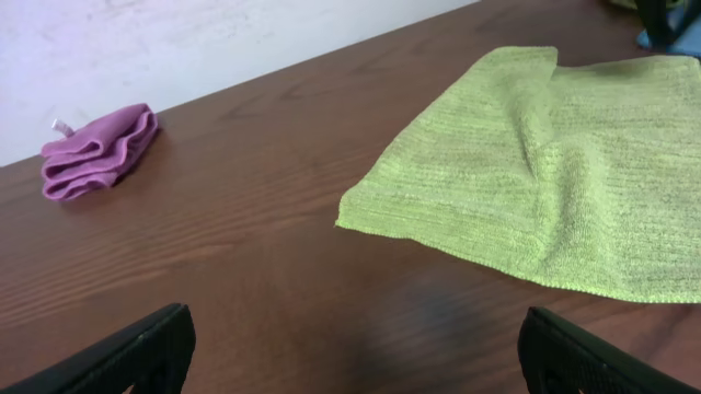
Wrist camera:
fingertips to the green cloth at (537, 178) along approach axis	21cm.
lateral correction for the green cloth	Right.
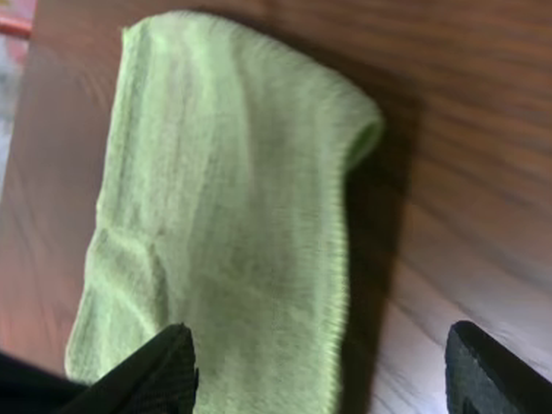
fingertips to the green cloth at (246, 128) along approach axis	15cm.
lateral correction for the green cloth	Left.
